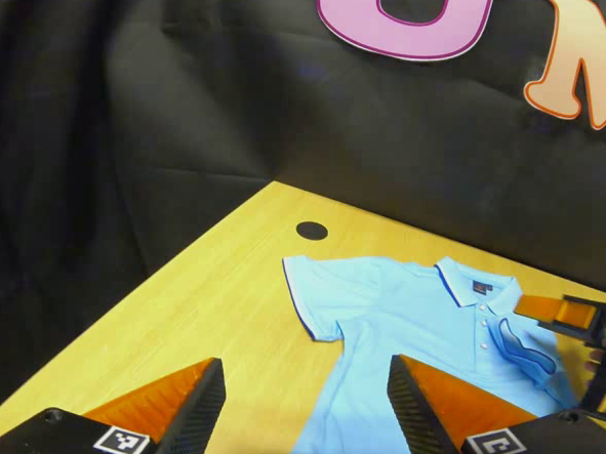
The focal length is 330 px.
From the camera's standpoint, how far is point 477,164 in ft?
1.596

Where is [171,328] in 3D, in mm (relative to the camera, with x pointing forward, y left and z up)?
(325, 145, -126)

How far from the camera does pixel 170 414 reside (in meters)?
0.091

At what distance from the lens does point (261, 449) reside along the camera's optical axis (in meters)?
0.222

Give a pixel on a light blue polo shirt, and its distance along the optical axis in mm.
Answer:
(374,336), 356 mm

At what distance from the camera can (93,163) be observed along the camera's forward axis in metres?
0.609

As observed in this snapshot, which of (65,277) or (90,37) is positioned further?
(65,277)

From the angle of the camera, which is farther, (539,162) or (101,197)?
(101,197)

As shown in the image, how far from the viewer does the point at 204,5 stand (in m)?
0.462

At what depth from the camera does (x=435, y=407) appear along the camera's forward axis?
0.096 m

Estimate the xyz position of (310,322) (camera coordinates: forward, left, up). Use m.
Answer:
(0.361, -0.008, -0.124)

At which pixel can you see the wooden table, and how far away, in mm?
(190,316), 345 mm

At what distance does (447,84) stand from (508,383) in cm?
49.1

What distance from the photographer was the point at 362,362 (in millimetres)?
321

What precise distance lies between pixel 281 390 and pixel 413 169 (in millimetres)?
445

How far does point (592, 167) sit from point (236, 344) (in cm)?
62.7

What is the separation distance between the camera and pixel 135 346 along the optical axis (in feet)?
0.959

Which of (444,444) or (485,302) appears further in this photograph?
(485,302)

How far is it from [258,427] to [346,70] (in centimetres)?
56.9
